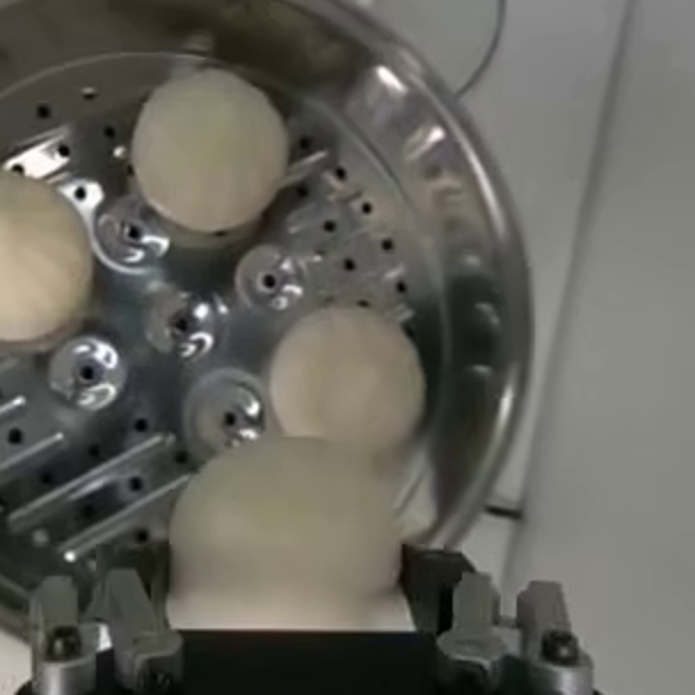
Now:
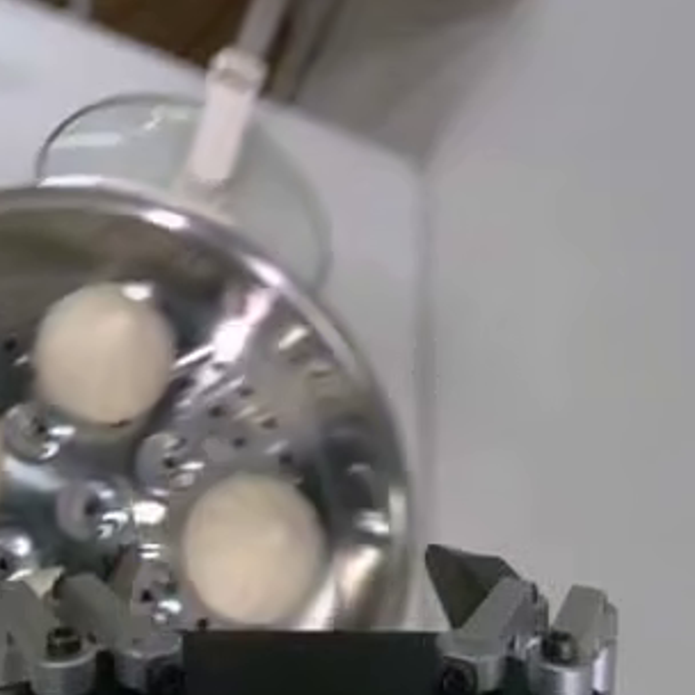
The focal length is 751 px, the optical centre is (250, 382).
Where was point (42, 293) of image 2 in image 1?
[148, 74]
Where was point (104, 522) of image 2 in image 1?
[191, 341]
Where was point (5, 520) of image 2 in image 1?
[93, 326]
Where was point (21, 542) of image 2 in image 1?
[108, 353]
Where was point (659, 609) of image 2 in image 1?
out of view
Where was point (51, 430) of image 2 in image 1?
[143, 237]
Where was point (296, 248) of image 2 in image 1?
[463, 17]
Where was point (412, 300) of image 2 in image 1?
[595, 94]
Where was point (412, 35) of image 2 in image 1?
out of view
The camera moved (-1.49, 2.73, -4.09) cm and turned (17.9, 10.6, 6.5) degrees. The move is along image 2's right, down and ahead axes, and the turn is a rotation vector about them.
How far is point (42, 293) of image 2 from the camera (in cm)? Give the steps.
In image 1: (148, 74)
Lens distortion: small
Corrected for the turn = (148, 74) rotated by (-17.9, -10.6, -6.5) degrees = (-8, 337)
Shift in x = -8 - 42 = -50 px
Pixels from centre = -8 - 250 = -258 px
Depth = (focal length * move right - pixels from centre * move ahead) / shift = (751 * (-1.49) - (-258) * (-4.09)) / (-50) = (-1118.99 - 1055.22) / (-50) = -2174.21 / (-50) = 43.5 cm
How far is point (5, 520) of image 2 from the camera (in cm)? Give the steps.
In image 1: (93, 326)
Lens distortion: small
Corrected for the turn = (93, 326) rotated by (-17.9, -10.6, -6.5) degrees = (-60, 597)
Shift in y = 597 - 520 = 77 px
Pixels from centre = 597 - 382 = 215 px
Depth = (focal length * move down - pixels from centre * move ahead) / shift = (751 * 2.73 - 215 * (-4.09)) / 77 = (2050.23 - (-879.35)) / 77 = 2929.58 / 77 = 38.0 cm
